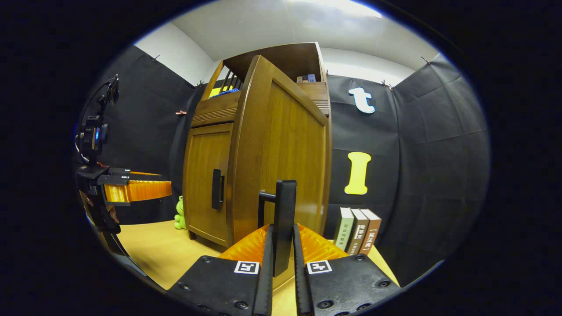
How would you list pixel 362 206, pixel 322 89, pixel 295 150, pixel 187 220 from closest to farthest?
pixel 295 150 < pixel 322 89 < pixel 187 220 < pixel 362 206

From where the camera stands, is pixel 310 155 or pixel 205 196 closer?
pixel 310 155

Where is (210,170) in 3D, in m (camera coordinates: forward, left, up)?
(0.449, 0.255, -0.035)

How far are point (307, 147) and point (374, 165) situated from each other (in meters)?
0.75

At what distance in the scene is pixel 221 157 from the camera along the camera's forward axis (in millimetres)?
441

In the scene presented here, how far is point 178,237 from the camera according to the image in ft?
1.50

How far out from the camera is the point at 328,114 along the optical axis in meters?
0.35

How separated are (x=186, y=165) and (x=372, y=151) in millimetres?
1032

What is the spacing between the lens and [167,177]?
87.3 centimetres

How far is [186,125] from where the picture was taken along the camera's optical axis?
972 mm

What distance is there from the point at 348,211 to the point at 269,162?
1.482 feet

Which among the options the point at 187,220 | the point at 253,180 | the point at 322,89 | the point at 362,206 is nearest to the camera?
the point at 253,180

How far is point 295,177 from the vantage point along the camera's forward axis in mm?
221

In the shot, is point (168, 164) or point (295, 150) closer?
point (295, 150)

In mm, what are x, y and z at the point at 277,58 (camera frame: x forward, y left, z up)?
(609, 29, 681)

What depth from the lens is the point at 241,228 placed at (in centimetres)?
12.7

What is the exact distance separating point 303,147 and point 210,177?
0.36m

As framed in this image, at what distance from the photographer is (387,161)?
2.430 feet

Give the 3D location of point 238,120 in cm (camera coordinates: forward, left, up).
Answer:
(13.5, 4.6, 4.8)

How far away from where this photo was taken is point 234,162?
0.13 metres

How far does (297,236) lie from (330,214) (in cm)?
84.0

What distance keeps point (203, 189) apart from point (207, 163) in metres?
0.11

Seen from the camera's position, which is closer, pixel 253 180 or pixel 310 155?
pixel 253 180
